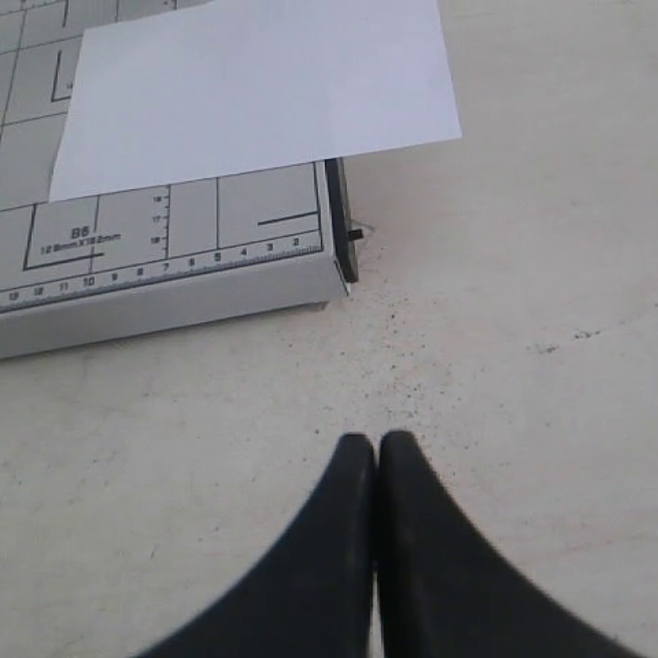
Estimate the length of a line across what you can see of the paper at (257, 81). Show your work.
Actual size: about 16.5 cm
Endpoints: (70, 110), (444, 53)
Apparent size = sqrt((444 - 70)^2 + (110 - 53)^2) = 378 px
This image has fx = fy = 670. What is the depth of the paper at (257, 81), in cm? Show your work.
Distance from the camera = focal length * actual size / apparent size = 670 * 16.5 / 378 = 29.2 cm
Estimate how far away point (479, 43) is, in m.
0.328
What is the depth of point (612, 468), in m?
0.226
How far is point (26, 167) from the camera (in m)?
0.287
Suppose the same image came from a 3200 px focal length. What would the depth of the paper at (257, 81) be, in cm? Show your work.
Distance from the camera = focal length * actual size / apparent size = 3200 * 16.5 / 378 = 139.7 cm
